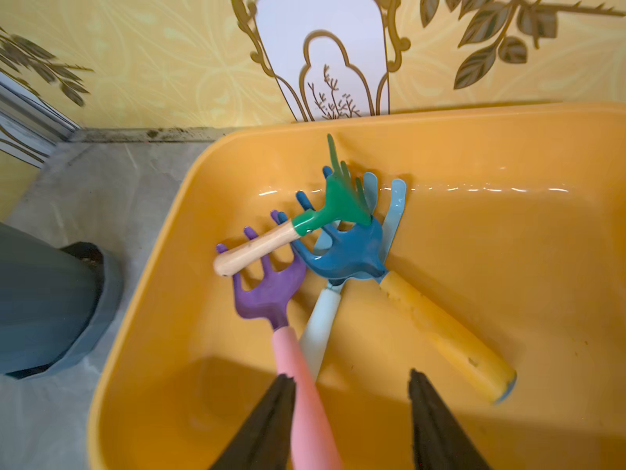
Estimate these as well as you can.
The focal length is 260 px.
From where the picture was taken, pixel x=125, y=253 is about 339 mm away.
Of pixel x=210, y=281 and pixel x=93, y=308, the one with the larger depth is pixel x=93, y=308.
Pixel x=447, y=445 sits 59 mm from the camera.
